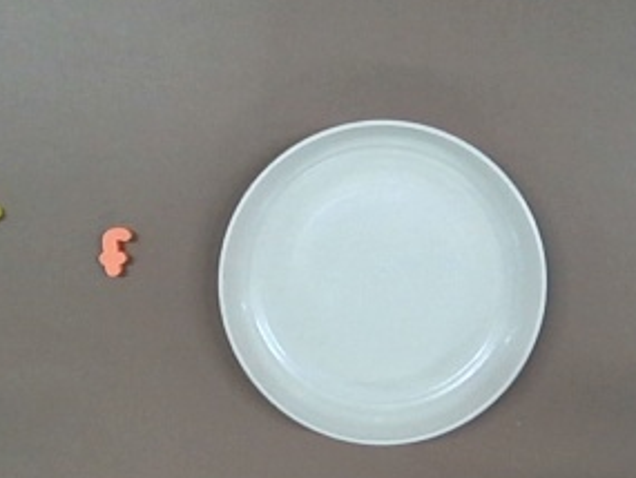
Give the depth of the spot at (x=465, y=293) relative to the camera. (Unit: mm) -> 536 millimetres.
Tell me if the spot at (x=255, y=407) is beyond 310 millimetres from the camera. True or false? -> True.
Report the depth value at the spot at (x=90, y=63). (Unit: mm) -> 546 millimetres.
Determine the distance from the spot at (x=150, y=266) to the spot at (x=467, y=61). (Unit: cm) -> 23.5 centimetres.
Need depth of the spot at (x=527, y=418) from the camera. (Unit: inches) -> 21.5 inches.
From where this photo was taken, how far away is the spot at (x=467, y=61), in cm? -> 53.1 centimetres.
